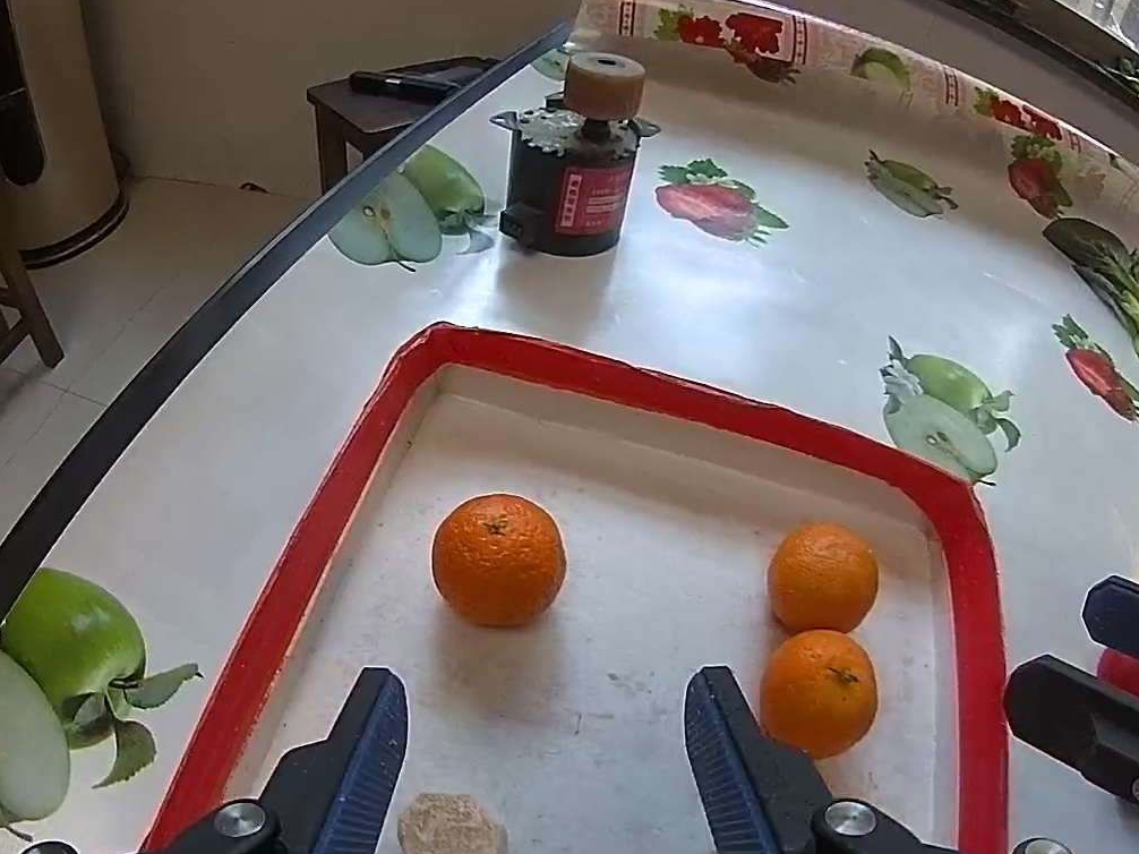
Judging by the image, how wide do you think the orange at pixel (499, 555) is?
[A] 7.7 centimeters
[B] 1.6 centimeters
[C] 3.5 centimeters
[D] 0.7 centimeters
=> C
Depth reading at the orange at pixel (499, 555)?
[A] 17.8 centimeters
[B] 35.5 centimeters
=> A
